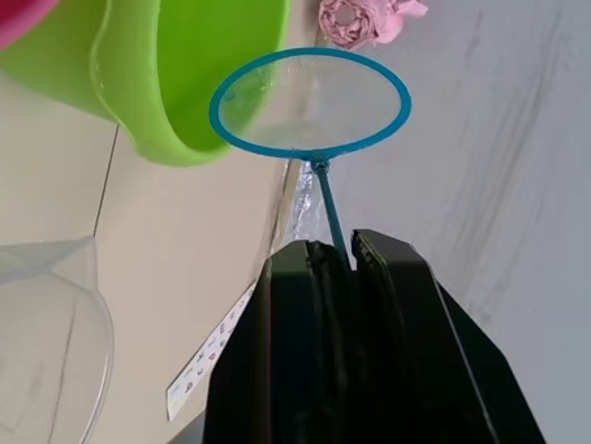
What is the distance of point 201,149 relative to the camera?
232mm

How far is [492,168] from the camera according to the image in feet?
2.18

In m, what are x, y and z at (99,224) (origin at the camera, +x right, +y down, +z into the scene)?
(-0.129, 0.002, 0.337)

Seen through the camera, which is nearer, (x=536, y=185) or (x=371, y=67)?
(x=371, y=67)

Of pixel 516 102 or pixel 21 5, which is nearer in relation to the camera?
pixel 21 5

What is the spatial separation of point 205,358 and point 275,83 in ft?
1.56

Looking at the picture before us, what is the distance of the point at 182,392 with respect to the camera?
23.15 inches

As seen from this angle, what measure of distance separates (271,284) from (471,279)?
66.7 cm

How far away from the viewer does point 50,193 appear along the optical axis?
0.28 metres

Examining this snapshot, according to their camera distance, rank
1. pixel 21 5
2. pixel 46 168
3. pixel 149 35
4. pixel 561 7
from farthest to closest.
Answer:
1. pixel 561 7
2. pixel 46 168
3. pixel 149 35
4. pixel 21 5

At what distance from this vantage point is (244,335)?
0.222 ft

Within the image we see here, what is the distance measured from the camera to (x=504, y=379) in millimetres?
63

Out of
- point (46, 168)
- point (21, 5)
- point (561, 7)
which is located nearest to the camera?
point (21, 5)

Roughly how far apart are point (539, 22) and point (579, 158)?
0.563 feet

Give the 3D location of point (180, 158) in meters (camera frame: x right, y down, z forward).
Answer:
(-0.049, -0.027, 0.219)

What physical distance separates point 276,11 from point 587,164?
524 millimetres

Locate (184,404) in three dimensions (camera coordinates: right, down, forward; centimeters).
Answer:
(-13.4, 21.9, 60.8)

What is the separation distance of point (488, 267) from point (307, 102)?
549 millimetres

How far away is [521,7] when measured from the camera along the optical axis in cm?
63.0

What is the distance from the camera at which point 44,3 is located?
0.14 meters

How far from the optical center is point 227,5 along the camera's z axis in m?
0.26

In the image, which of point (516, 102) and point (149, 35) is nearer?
point (149, 35)

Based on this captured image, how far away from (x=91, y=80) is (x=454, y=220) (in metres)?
0.58
